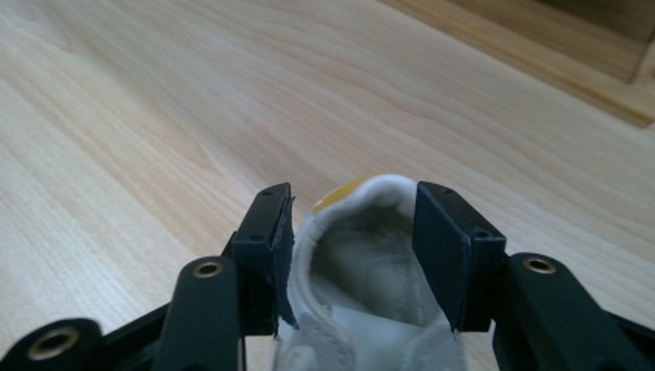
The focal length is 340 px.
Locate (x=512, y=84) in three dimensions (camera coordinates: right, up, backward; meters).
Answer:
(0.126, 0.069, -0.227)

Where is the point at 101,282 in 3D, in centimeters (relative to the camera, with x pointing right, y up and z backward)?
(-10.8, -4.6, -15.9)

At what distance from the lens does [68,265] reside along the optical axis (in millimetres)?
163

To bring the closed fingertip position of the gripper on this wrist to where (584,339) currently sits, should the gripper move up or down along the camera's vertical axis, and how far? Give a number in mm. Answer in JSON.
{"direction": "down", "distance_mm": 16}

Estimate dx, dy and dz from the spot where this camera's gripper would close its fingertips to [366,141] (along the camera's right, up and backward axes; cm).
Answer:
(1.5, 3.3, -8.9)

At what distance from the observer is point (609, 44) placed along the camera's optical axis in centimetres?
24.5

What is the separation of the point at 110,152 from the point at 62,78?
75 millimetres

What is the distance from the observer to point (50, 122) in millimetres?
202

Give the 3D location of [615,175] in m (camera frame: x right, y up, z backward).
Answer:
(0.170, 0.006, -0.196)

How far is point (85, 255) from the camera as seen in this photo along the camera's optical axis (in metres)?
0.165

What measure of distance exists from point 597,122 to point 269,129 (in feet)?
0.683

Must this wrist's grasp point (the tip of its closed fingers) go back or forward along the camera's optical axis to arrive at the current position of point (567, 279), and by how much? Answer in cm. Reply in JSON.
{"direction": "back", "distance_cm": 5.0}

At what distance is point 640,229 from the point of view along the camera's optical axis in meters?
0.181

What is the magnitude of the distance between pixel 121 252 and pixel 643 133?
31.2 cm

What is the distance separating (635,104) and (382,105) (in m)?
0.164

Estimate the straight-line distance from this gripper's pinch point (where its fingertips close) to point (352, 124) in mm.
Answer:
105

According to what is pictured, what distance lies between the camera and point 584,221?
0.597 feet

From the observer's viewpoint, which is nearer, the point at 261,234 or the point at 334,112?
the point at 261,234

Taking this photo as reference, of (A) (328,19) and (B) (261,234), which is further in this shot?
(A) (328,19)

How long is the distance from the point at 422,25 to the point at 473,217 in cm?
22.0

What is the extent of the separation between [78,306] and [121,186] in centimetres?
6.3

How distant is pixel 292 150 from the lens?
7.75 inches

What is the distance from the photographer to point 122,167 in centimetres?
18.8

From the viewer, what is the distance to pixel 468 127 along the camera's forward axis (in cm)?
20.9

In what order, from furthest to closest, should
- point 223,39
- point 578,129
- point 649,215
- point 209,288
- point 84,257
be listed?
1. point 223,39
2. point 578,129
3. point 649,215
4. point 84,257
5. point 209,288

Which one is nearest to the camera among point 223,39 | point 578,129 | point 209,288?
point 209,288

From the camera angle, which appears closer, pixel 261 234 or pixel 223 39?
pixel 261 234
